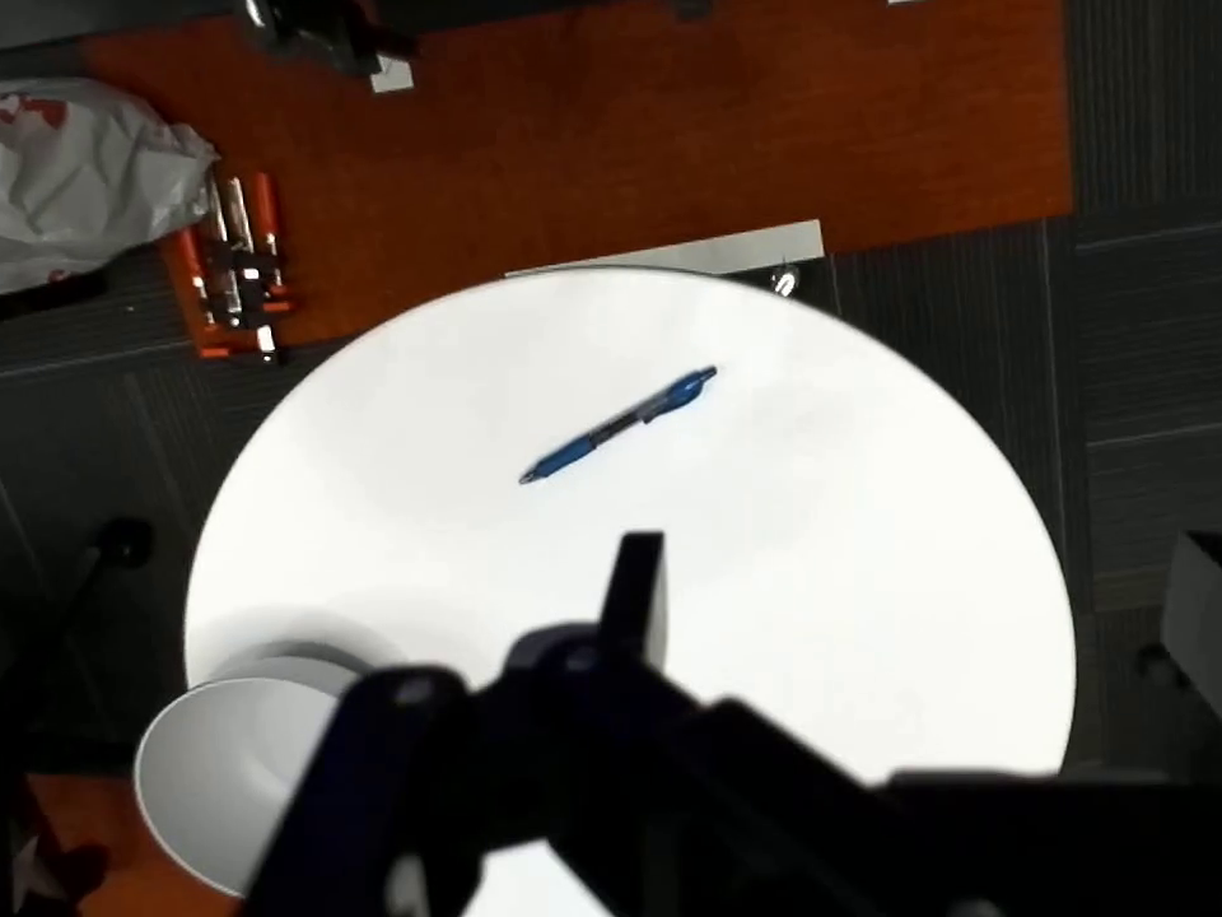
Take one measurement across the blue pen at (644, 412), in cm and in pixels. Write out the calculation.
Actual size ≈ 14.2 cm
Edge pixels: (520, 482), (716, 373)
Size in pixels = √((716 - 520)² + (482 - 373)²) = 224 px
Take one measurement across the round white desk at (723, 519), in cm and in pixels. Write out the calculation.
Actual size ≈ 52.5 cm
Edge pixels: (243, 451), (1059, 567)
Size in pixels = √((1059 - 243)² + (567 - 451)²) = 824 px
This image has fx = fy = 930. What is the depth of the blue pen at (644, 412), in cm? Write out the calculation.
Depth = focal length · actual size / size in pixels = 930 · 14.2 / 224 = 59.0 cm
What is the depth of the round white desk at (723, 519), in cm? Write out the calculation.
Depth = focal length · actual size / size in pixels = 930 · 52.5 / 824 = 59.3 cm
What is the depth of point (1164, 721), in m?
1.625
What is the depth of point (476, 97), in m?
1.230
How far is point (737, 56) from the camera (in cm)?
122.7
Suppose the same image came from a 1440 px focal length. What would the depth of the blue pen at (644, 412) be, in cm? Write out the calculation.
Depth = focal length · actual size / size in pixels = 1440 · 14.2 / 224 = 91.3 cm
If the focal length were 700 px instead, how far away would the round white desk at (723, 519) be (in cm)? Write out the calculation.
Depth = focal length · actual size / size in pixels = 700 · 52.5 / 824 = 44.6 cm
